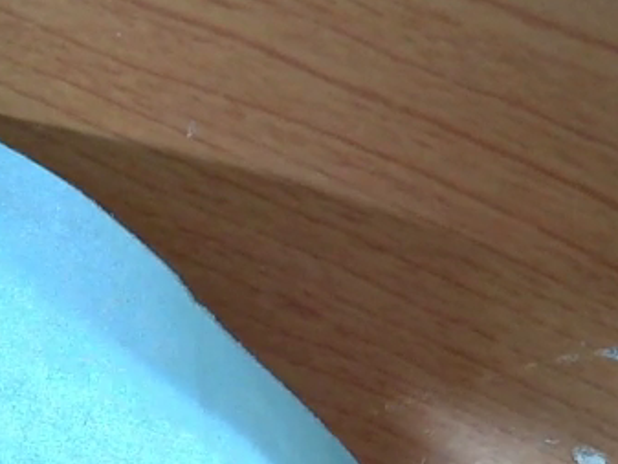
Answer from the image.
Estimate how far from the lens point [211, 37] is. Answer in meters. A rough figure will do. Format: JSON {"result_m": 0.12}
Let me know the depth of point [13, 186]. Answer in meters. A rough figure will do. Format: JSON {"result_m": 0.13}
In three-dimensional space, how far apart are point [334, 129] and point [275, 99]? Answer in meters. A rough figure will do. Format: JSON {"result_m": 0.01}
How far into the scene is point [481, 259], counting from the camera? Answer in meters. A rough figure will do. Format: JSON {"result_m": 0.11}
Next, the distance between point [13, 186] and point [264, 189]. Answer in meters. A rough figure will do. Format: JSON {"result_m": 0.04}
So how far away from us is point [61, 48] in this picture? Answer in meters. A rough figure will do. Format: JSON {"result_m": 0.12}
For this image, determine the depth of point [275, 99]. Answer in meters. A rough figure will do. Format: JSON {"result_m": 0.12}
